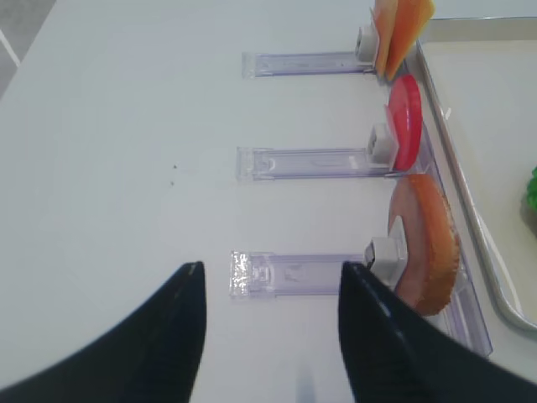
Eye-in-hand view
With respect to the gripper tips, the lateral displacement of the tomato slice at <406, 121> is 11 cm right.
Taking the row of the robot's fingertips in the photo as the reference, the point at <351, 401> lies below it.
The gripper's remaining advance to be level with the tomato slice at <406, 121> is 23 cm.
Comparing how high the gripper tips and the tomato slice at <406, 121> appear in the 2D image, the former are lower.
